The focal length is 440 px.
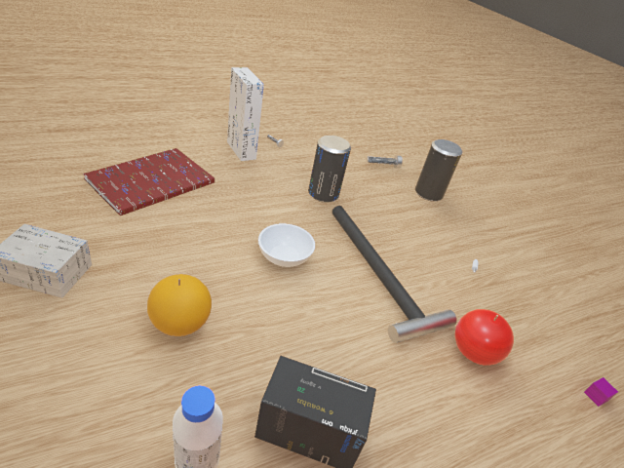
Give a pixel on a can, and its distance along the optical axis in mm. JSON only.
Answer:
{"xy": [329, 168], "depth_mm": 854}

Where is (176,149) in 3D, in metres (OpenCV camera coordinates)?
(-0.288, -0.180, 0.949)

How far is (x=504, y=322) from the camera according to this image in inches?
24.71

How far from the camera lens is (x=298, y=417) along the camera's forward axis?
1.521ft

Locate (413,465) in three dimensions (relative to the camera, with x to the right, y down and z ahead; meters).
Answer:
(0.119, 0.271, 0.521)

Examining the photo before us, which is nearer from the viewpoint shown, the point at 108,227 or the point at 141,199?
the point at 108,227

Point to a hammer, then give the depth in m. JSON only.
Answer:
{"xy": [395, 289], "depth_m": 0.714}

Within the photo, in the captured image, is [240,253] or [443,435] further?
[240,253]

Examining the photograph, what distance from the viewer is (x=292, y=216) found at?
0.854 meters

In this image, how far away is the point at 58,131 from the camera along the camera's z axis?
0.947m

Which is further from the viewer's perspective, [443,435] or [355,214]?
[355,214]

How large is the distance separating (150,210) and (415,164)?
64.3cm

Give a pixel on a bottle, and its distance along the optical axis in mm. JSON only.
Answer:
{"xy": [197, 430], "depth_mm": 413}

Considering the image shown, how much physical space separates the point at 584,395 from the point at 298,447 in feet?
1.421

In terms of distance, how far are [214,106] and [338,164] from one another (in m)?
0.483

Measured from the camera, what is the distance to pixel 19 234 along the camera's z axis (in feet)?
2.064

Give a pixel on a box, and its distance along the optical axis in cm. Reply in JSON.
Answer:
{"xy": [315, 413], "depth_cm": 46.5}

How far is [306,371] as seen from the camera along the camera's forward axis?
50.2cm

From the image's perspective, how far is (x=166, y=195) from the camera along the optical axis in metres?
0.822

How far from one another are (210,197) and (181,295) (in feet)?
1.087

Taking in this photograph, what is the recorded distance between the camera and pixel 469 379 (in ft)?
2.065
